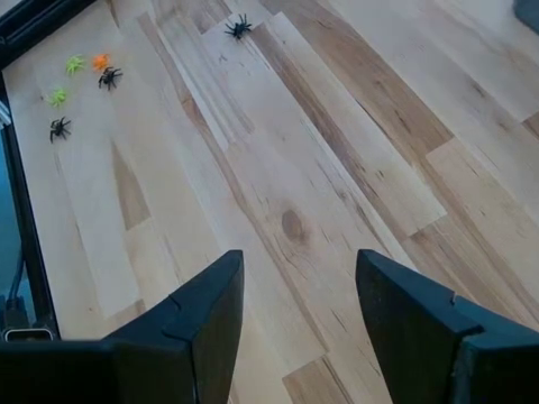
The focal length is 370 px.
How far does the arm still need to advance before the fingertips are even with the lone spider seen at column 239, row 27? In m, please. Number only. 0.359
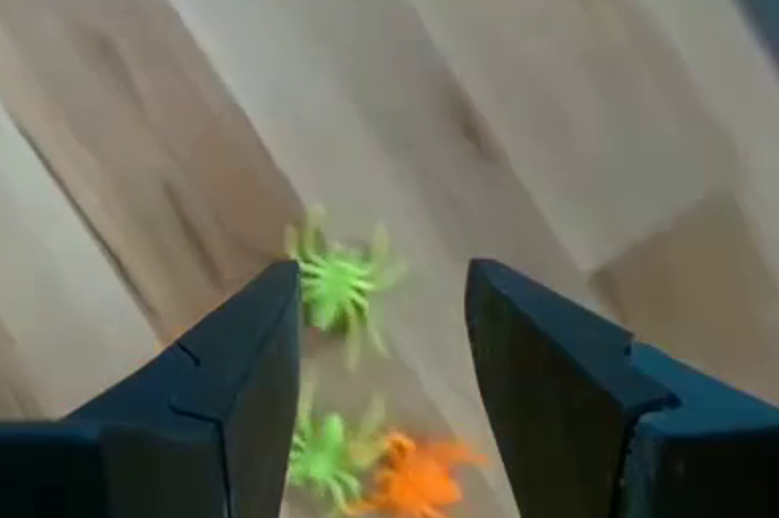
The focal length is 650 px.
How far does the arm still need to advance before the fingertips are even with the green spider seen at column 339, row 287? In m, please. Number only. 0.032
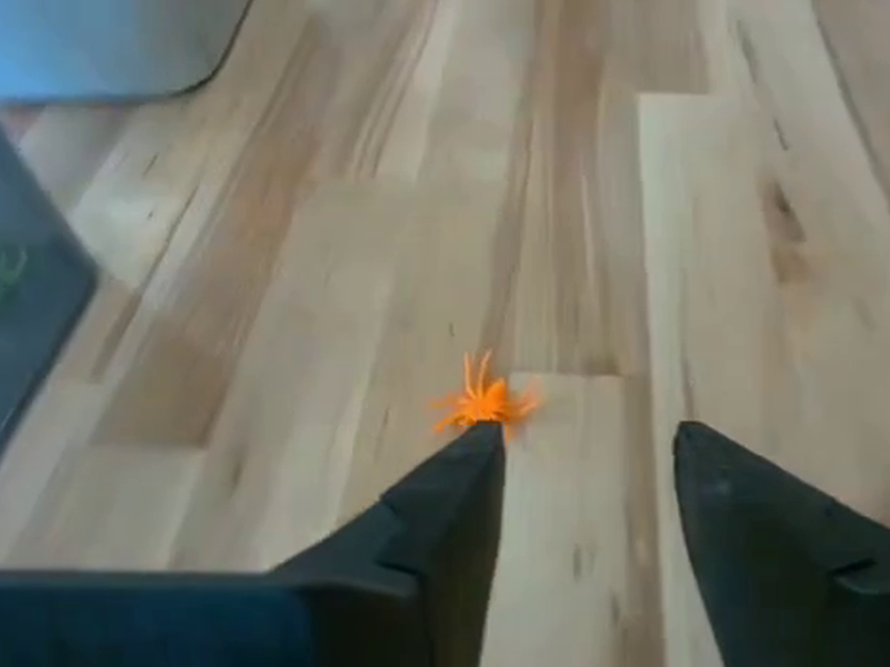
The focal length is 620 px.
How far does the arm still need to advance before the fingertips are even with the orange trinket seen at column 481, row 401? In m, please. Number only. 0.076
